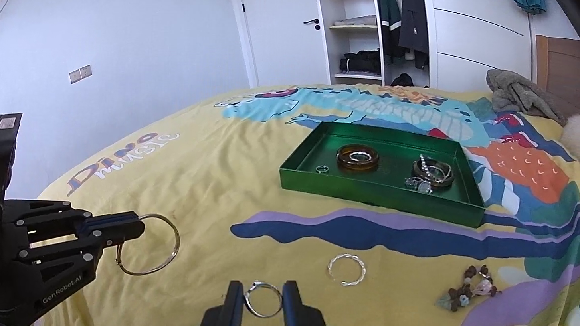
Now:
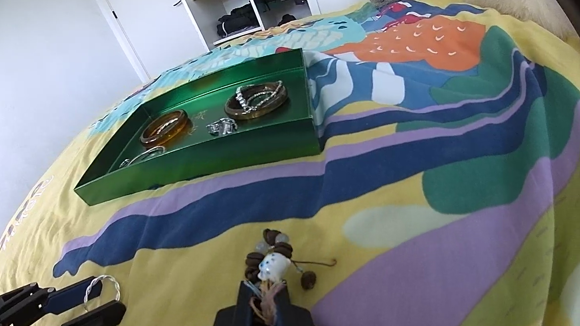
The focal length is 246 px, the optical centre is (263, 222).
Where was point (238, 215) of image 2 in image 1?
[447, 248]
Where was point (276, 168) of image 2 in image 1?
[461, 229]
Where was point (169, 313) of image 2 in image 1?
[414, 292]
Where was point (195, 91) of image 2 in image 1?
[374, 135]
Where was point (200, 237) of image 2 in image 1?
[427, 253]
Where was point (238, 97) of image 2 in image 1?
[423, 164]
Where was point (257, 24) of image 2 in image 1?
[378, 73]
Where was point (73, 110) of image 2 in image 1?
[180, 80]
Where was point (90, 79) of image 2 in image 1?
[204, 59]
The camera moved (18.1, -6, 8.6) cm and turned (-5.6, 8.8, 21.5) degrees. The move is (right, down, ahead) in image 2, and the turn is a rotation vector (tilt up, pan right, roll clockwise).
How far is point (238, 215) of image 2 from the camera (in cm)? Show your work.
In image 1: (447, 248)
Lens distortion: too large to triangulate
Depth ≈ 16.0 cm
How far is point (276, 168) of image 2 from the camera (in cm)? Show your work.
In image 1: (461, 229)
Lens distortion: too large to triangulate
Depth ≈ 17.5 cm
